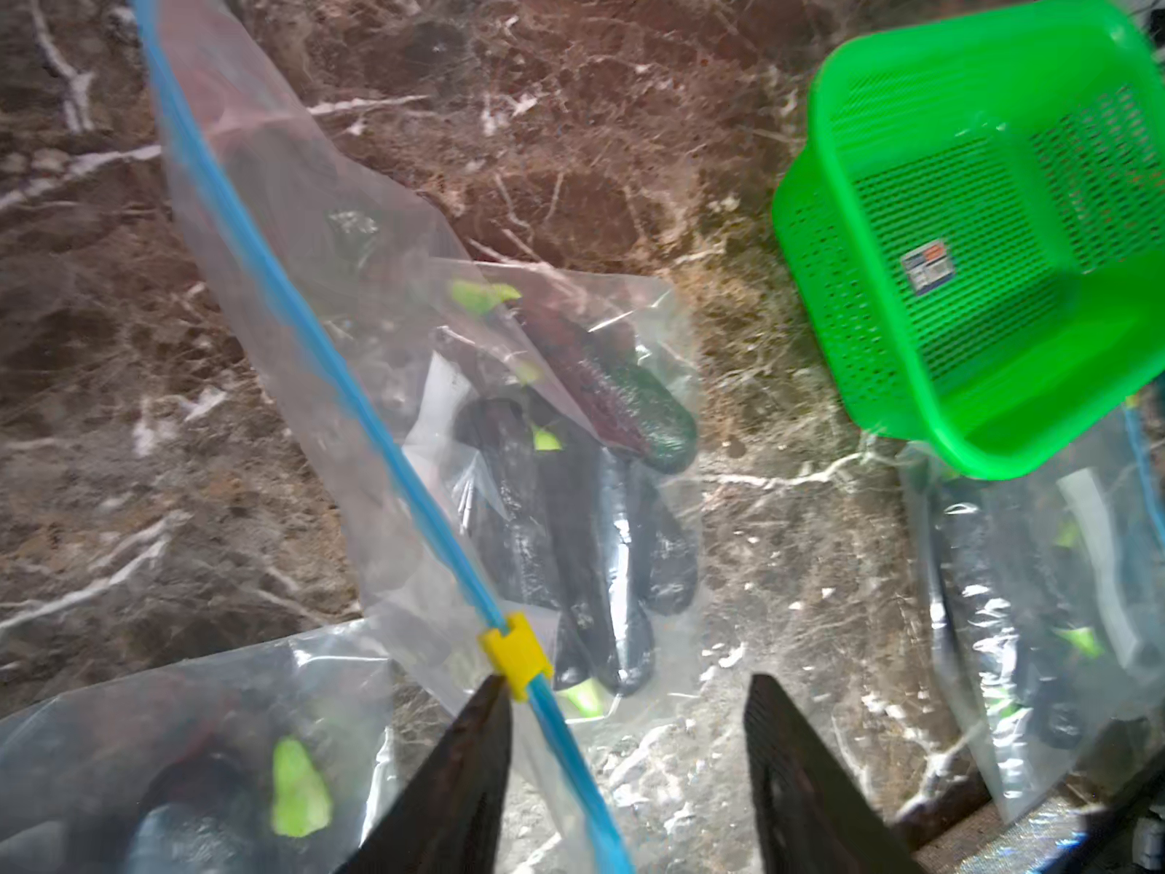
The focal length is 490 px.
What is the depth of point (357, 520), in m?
0.264
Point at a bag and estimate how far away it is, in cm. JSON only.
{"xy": [247, 738], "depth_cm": 23.8}
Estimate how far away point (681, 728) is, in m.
0.307
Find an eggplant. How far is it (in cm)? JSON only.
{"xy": [640, 420], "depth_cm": 32.4}
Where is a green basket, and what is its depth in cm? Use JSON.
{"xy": [999, 226], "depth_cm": 45.6}
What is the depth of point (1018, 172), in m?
0.472
